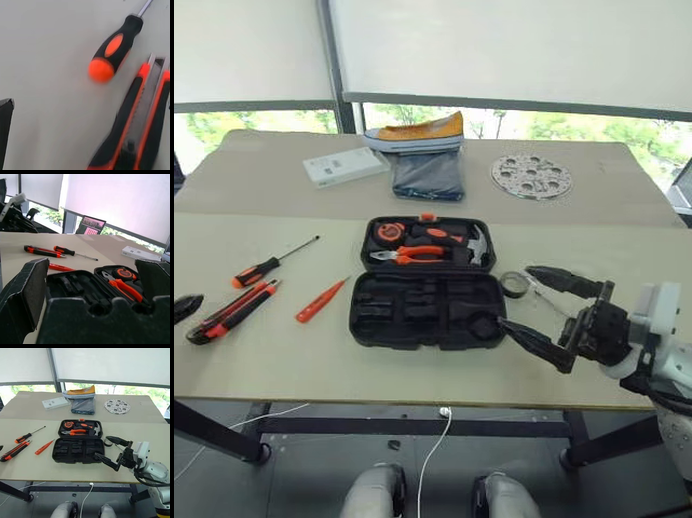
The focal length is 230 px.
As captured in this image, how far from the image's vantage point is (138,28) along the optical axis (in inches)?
8.42

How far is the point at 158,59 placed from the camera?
207mm

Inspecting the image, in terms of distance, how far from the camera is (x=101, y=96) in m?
0.183

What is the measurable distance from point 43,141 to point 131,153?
0.058 metres

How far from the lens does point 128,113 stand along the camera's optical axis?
16.6 centimetres

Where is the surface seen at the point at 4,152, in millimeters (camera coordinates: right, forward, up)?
(-31, 89, -26)

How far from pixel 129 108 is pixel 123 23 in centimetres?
9.0

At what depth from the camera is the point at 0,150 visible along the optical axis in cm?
8.3

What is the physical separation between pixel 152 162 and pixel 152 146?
0.011 m

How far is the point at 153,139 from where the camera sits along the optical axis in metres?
0.156

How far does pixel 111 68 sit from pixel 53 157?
0.078m

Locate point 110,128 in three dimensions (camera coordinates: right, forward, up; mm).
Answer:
(18, 167, -32)

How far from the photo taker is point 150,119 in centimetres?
16.4

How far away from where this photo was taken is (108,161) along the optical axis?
0.143 metres

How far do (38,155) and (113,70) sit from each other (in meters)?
0.084

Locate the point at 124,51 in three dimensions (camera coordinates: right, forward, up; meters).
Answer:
(0.032, 0.192, 0.027)

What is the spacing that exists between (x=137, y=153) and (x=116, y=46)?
0.087 metres

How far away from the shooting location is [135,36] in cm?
22.2
